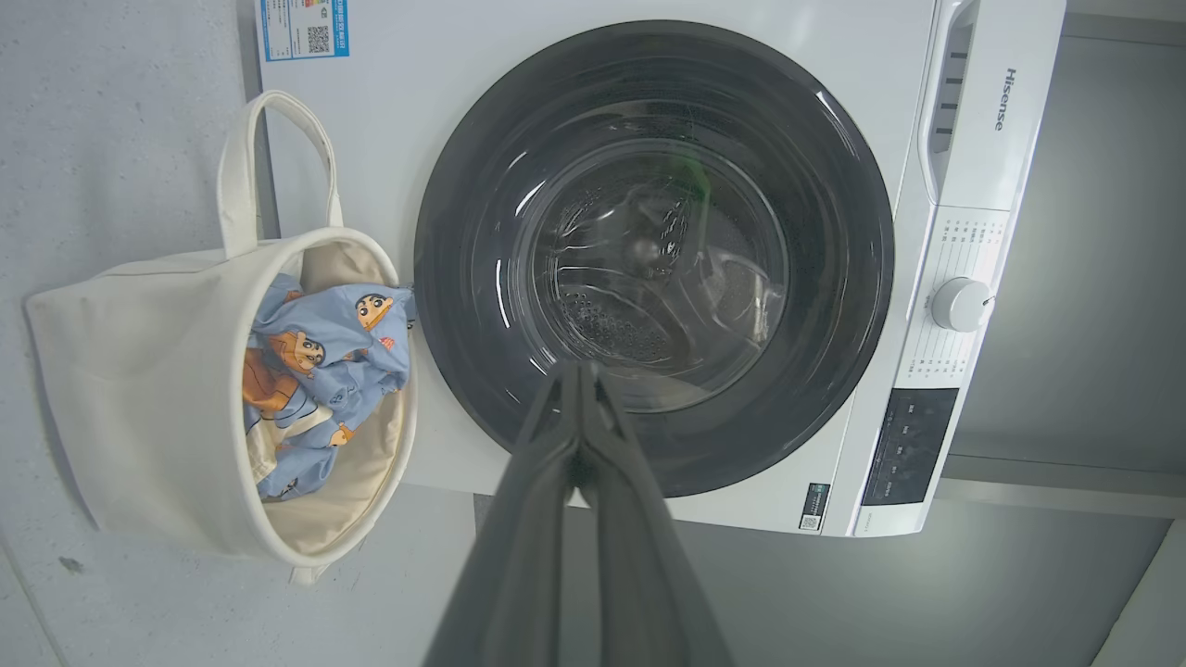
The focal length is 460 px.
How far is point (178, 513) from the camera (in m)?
0.370
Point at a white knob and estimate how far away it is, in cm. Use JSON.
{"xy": [959, 304], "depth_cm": 52.6}
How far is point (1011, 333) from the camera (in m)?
1.143
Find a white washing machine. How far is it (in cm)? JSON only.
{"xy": [389, 121], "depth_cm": 52.2}
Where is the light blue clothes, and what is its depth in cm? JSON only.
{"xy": [324, 361], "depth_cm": 42.4}
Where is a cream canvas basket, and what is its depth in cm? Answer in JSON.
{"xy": [131, 389], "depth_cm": 34.8}
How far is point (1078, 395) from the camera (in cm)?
114.9
